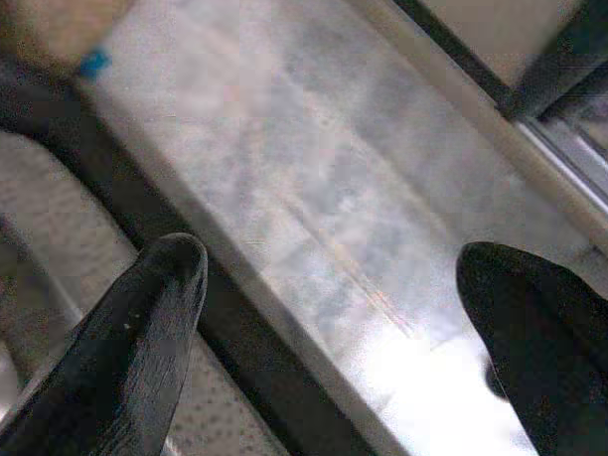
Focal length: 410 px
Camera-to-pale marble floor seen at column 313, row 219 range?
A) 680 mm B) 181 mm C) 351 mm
A) 680 mm
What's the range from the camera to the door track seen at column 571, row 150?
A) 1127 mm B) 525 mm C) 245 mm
B) 525 mm
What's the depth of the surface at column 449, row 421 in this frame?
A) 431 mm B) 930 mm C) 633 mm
C) 633 mm
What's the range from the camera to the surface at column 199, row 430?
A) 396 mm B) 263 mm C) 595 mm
A) 396 mm
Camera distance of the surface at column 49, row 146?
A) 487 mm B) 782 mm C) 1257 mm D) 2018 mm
A) 487 mm
